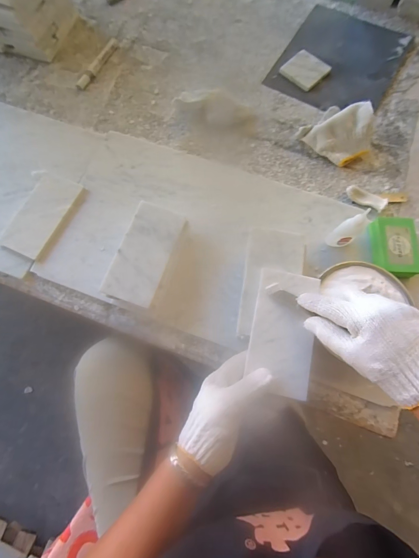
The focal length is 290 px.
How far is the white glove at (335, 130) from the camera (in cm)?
51.3
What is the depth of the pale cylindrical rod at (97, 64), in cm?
59.5
